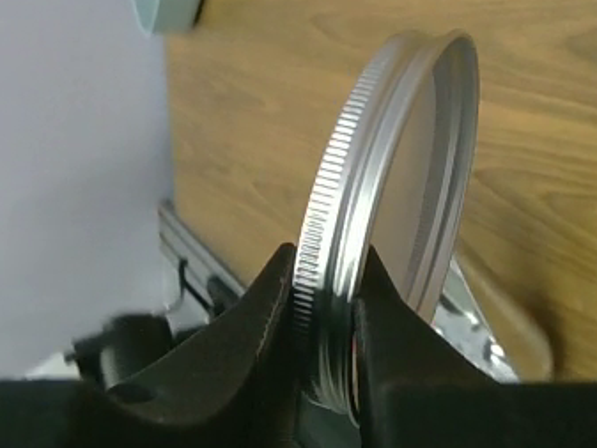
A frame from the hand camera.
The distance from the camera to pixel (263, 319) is 4 inches.
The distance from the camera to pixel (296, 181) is 20 inches.
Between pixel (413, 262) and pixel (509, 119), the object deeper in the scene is pixel (509, 119).
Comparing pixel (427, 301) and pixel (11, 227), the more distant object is pixel (11, 227).
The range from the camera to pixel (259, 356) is 3 inches.
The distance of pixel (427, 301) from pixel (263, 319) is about 3 inches.
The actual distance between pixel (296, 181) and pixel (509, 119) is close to 9 inches.
